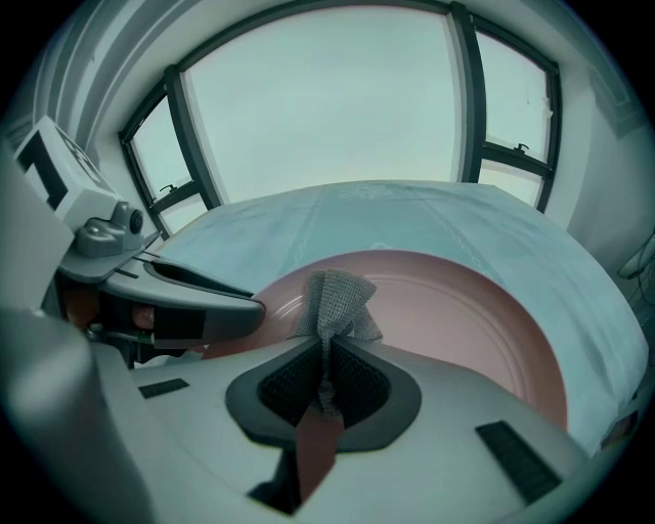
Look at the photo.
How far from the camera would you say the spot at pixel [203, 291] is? Depth: 9 cm.
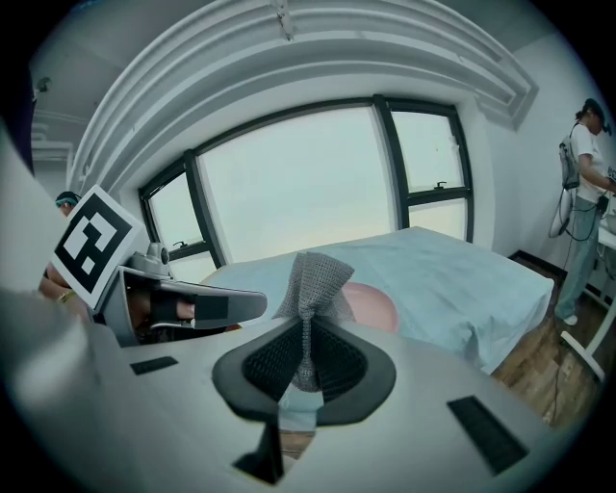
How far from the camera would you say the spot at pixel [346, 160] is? Depth: 107 cm.
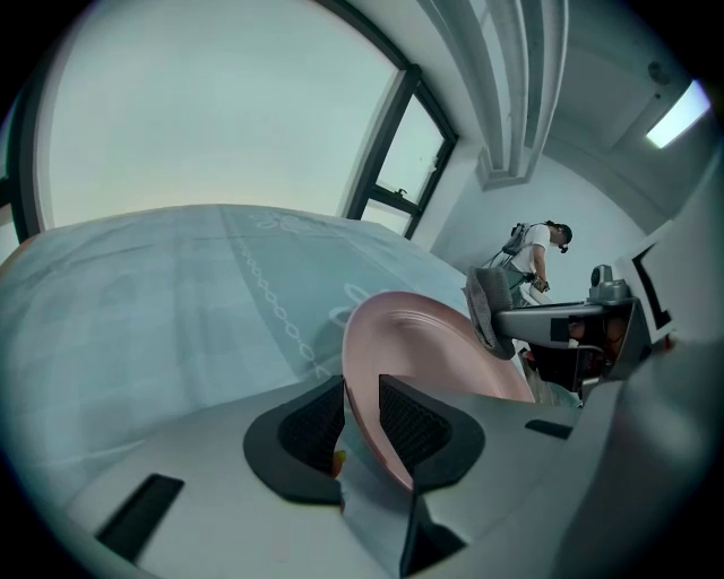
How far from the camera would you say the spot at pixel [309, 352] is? Depth: 15 cm.
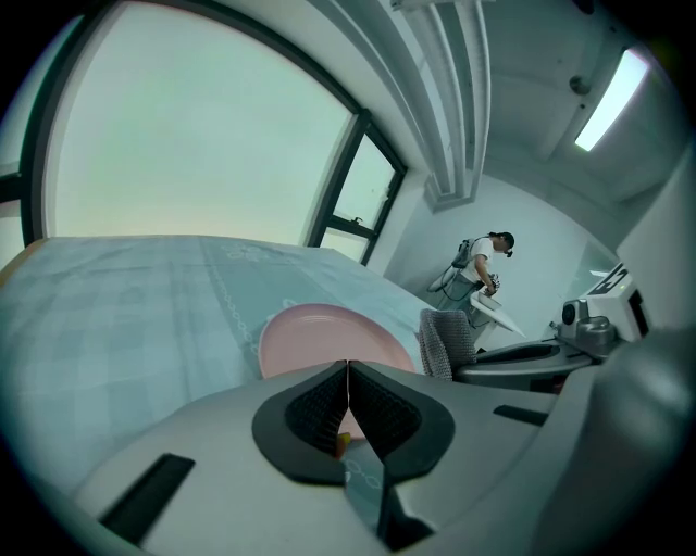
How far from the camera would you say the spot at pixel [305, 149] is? Depth: 90 cm.
